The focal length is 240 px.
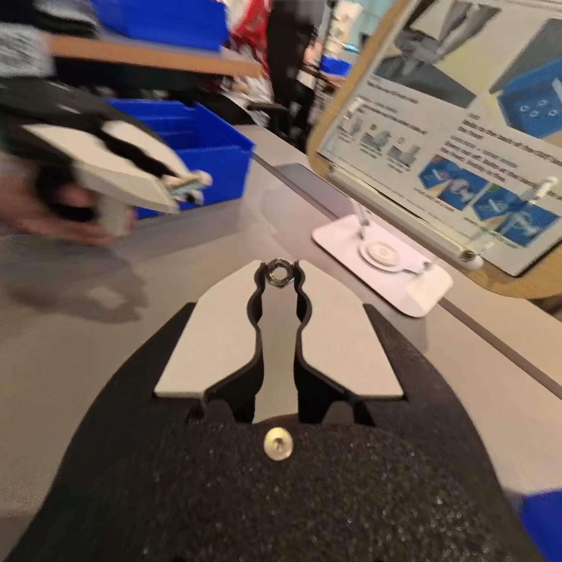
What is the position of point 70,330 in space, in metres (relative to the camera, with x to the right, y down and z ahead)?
(-0.216, 0.051, 0.242)

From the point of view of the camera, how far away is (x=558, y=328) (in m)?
0.394

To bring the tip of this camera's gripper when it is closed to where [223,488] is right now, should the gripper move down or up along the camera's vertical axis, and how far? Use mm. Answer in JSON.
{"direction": "down", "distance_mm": 48}

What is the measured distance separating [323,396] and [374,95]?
372 mm

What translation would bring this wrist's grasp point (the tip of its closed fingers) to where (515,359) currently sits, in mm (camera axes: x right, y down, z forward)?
(331, 121, 189)

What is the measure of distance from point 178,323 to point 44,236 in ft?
1.212

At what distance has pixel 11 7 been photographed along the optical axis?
0.141 meters

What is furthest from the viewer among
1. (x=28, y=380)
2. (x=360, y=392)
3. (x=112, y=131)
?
(x=28, y=380)

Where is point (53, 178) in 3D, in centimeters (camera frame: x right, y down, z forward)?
(-14.8, -6.7, 15.3)

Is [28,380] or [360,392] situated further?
[28,380]

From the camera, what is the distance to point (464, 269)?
9.92 inches

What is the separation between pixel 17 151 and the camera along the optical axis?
0.455ft

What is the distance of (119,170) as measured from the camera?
146mm

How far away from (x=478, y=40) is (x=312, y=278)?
338 millimetres

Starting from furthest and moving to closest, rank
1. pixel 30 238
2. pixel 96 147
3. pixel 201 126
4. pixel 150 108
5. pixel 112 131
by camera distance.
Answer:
pixel 201 126, pixel 150 108, pixel 30 238, pixel 112 131, pixel 96 147

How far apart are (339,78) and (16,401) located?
3140mm

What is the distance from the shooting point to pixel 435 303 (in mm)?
373

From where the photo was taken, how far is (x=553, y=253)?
0.707 feet

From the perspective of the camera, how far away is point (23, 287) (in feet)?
0.865

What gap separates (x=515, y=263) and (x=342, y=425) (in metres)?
0.280

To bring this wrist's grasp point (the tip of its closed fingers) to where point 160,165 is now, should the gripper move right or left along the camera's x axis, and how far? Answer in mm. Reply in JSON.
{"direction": "left", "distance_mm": 87}

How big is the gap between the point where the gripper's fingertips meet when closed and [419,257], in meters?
0.407

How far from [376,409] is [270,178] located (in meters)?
0.570

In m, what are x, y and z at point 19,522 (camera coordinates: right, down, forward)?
(-0.172, 0.160, 0.156)

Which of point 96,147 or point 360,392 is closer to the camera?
point 360,392

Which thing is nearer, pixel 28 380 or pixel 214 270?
pixel 28 380

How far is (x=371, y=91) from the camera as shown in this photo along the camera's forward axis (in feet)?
0.994
